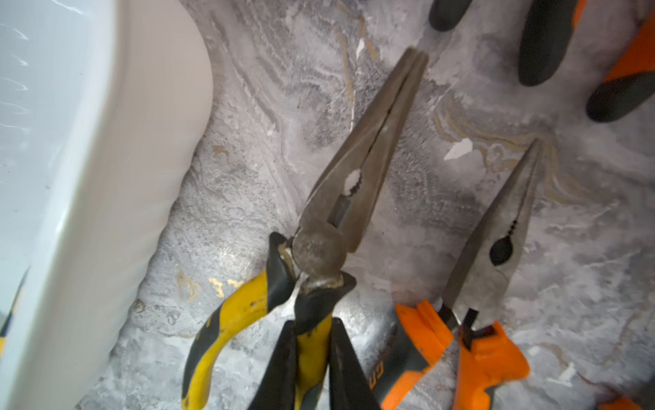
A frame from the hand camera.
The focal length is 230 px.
Prompt: I need the actual distance from point (207, 186) to point (209, 299), not the on-screen one.
A. 7.1 inches
B. 3.4 inches
C. 4.9 inches
D. 2.3 inches
Response: D. 2.3 inches

Prompt: From where this photo was taken, how far away is point (207, 186)?
A. 4.7 inches
B. 3.0 inches
Response: A. 4.7 inches

Prompt: Depth of point (178, 239) from the viewer?
A. 4.9 inches
B. 2.9 inches
Response: A. 4.9 inches

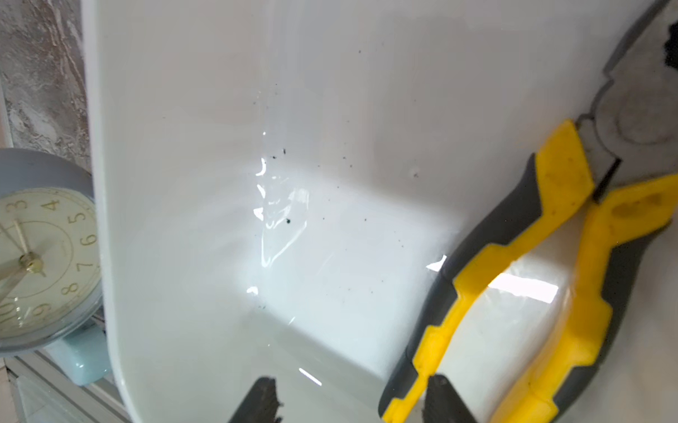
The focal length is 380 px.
Prompt: I need the actual distance from the yellow-handled pliers located at (645, 122) to point (485, 301), not the on-screen one.
A. 3.0 inches
B. 1.5 inches
C. 0.7 inches
Response: A. 3.0 inches

Prompt: From where this photo was taken, how far away is point (401, 82)?
A. 8.8 inches
B. 5.0 inches
Response: B. 5.0 inches

Prompt: Depth of point (362, 263) from the viewer?
A. 2.7 inches
B. 6.3 inches
C. 1.8 inches
D. 4.1 inches
Response: B. 6.3 inches

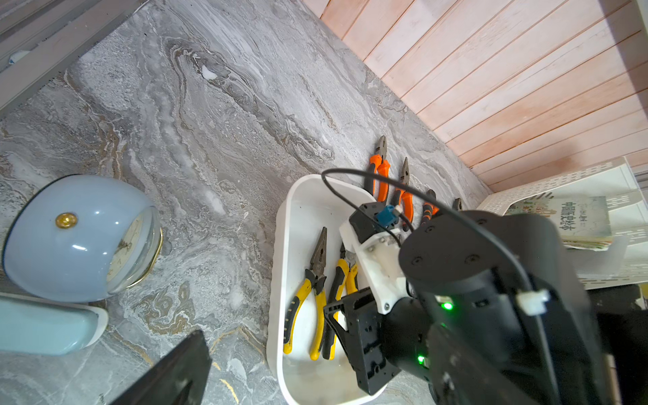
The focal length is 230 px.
Prompt: I need the actual distance from the pale blue clock located at (80, 238) to point (178, 17), not the on-screen one.
A. 12.8 inches
B. 29.9 inches
C. 19.6 inches
D. 8.4 inches
Response: A. 12.8 inches

Prompt: From where this photo was taken, how far away is the pale blue clock located at (80, 238)?
A. 17.2 inches
B. 5.6 inches
C. 9.8 inches
D. 30.0 inches
Response: B. 5.6 inches

Prompt: Depth of point (178, 17) from the viewer?
A. 65.9 inches
B. 12.6 inches
C. 21.9 inches
D. 38.0 inches
Response: B. 12.6 inches

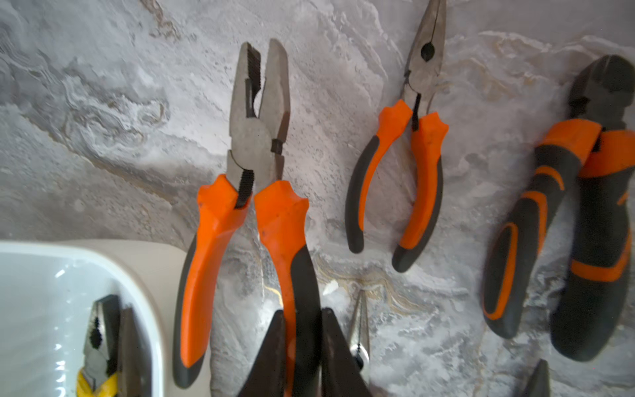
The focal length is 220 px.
Prompt: I need the actual distance from point (412, 206) to the tabletop located at (103, 103), not the on-screen one.
A. 5.4 inches
B. 9.9 inches
Response: B. 9.9 inches

Prompt: From where this photo was taken, how far away is the tabletop located at (103, 103)?
A. 2.4 inches
B. 5.0 inches
C. 3.5 inches
D. 7.2 inches
Response: D. 7.2 inches

Prompt: Depth of the orange pliers located at (240, 193) from the viewer?
A. 1.8 inches
B. 8.1 inches
C. 3.8 inches
D. 17.6 inches
Response: C. 3.8 inches

